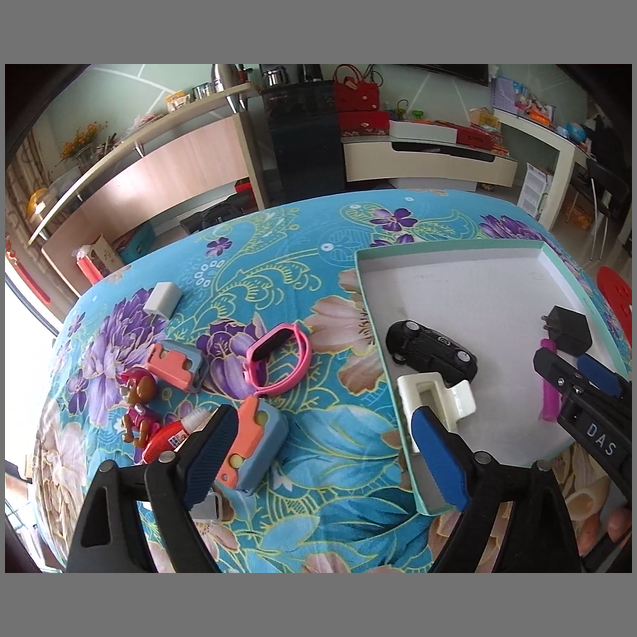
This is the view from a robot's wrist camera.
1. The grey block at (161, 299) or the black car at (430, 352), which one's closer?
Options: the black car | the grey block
the black car
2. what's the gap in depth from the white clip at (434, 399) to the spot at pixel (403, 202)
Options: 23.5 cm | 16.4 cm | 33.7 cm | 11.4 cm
16.4 cm
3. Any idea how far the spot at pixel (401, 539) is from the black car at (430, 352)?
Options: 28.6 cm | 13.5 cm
13.5 cm
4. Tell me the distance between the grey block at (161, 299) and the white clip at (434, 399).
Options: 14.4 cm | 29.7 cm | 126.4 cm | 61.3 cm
29.7 cm
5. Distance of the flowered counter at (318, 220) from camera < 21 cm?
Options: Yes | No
No
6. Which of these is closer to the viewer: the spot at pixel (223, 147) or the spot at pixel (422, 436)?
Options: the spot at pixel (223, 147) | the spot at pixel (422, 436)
the spot at pixel (422, 436)
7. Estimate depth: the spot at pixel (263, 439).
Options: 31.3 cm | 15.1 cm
15.1 cm
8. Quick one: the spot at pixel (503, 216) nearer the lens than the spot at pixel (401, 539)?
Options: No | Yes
No
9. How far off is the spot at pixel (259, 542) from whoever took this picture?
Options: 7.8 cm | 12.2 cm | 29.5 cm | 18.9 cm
12.2 cm
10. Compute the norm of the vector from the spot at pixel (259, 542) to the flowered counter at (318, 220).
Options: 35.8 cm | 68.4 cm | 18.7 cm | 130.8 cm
35.8 cm
